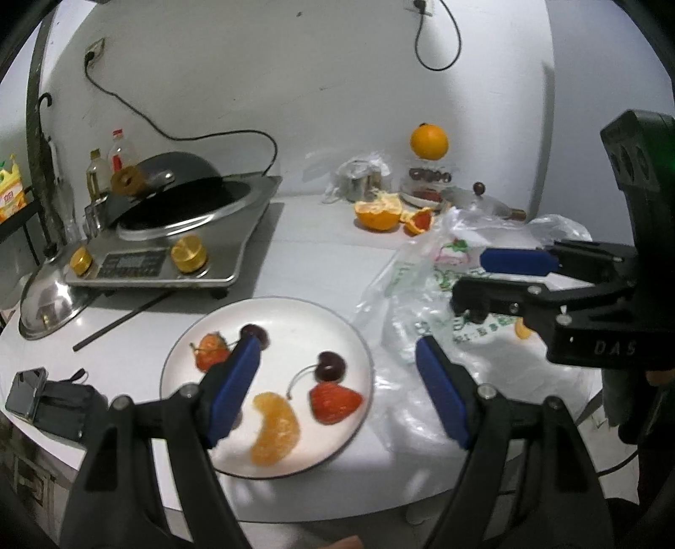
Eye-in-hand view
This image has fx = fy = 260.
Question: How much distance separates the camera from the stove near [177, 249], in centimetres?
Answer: The camera is separated from the stove near [177, 249] by 24.0 cm.

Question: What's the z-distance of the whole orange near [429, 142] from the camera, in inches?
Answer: The camera sees the whole orange near [429, 142] at a depth of 20.3 in.

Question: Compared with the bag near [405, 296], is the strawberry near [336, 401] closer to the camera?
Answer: Yes

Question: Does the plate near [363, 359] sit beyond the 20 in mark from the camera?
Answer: No

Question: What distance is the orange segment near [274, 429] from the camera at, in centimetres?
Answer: Looking through the camera, the orange segment near [274, 429] is about 15.3 cm away.

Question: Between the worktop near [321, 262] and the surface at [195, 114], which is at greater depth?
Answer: Seen from the camera, of the worktop near [321, 262] and the surface at [195, 114] the further one is the surface at [195, 114].

